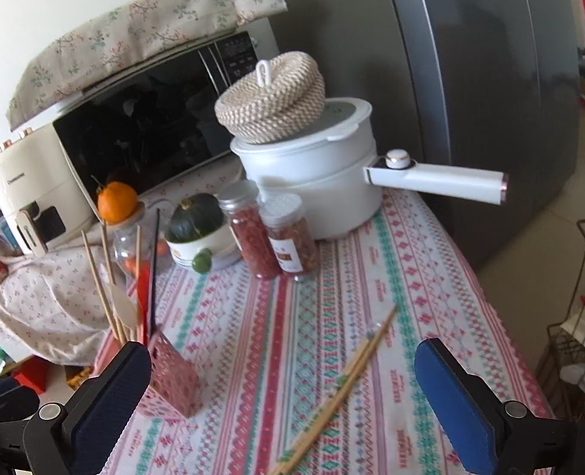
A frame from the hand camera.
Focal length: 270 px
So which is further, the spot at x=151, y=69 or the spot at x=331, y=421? The spot at x=151, y=69
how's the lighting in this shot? soft, fairly even indoor light
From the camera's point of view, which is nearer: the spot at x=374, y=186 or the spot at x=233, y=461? The spot at x=233, y=461
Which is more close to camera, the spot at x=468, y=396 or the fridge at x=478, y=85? The spot at x=468, y=396
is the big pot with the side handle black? No, the pot with the side handle is white.
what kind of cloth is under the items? striped floral tablecloth
